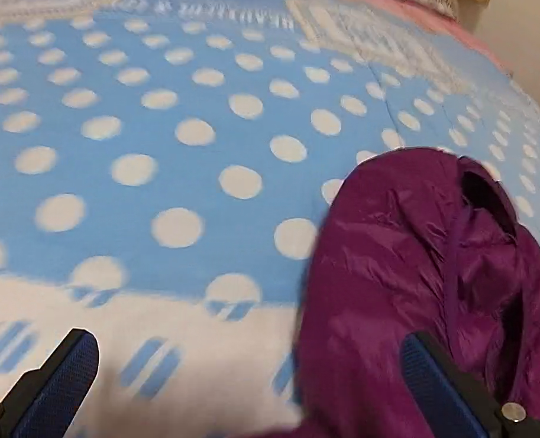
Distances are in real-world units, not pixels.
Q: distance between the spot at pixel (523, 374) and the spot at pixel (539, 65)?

Best guess: 183.2 centimeters.

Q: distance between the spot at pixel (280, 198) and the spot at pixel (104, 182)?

Best guess: 11.8 centimeters.

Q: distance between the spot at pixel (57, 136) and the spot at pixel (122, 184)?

Best guess: 7.6 centimeters.

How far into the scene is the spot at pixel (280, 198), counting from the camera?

Around 24.6 centimeters.

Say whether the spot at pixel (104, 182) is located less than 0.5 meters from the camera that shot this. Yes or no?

Yes.

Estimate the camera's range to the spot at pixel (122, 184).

Approximately 22.0 centimeters.

